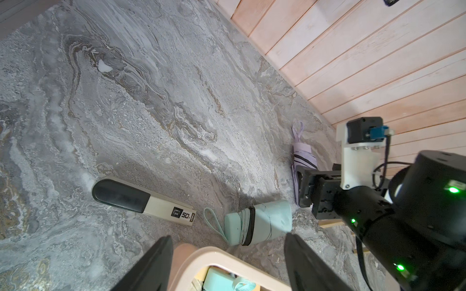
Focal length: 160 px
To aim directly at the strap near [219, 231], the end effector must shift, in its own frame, down.
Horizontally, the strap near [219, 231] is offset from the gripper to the left.
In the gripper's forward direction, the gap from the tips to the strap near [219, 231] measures 6.0 inches.
